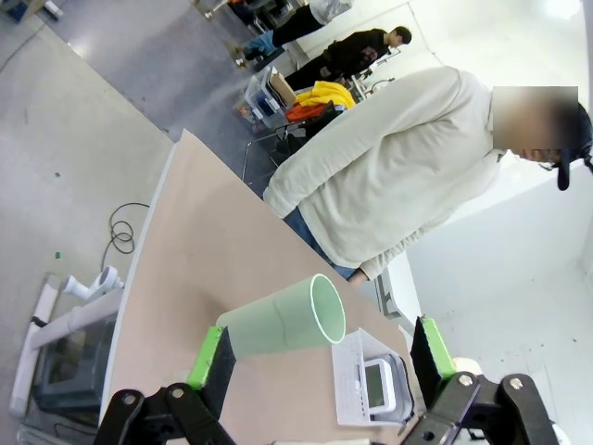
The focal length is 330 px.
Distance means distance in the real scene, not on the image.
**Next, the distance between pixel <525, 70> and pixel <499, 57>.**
About 0.55 m.

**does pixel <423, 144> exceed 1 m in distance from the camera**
Nope.

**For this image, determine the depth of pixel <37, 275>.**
About 0.91 m.

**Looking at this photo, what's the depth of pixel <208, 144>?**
About 2.16 m.

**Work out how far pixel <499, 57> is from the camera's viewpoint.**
About 3.99 m.

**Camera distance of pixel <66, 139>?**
About 1.16 m.

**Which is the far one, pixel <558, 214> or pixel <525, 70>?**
Pixel <525, 70>.

